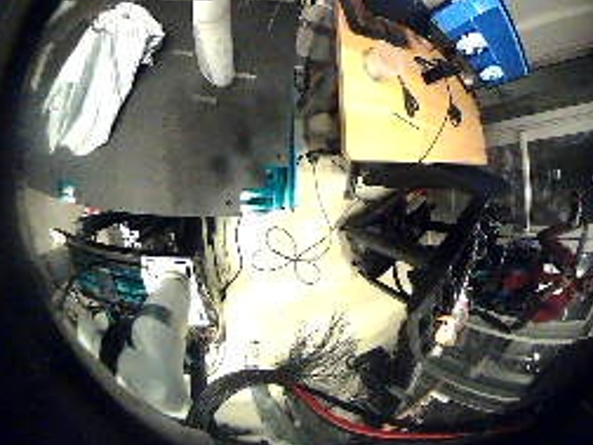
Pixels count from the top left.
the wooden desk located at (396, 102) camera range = 0.407 meters
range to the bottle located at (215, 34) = 0.141 meters
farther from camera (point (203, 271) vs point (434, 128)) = Point (203, 271)
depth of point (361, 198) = 1.287 meters
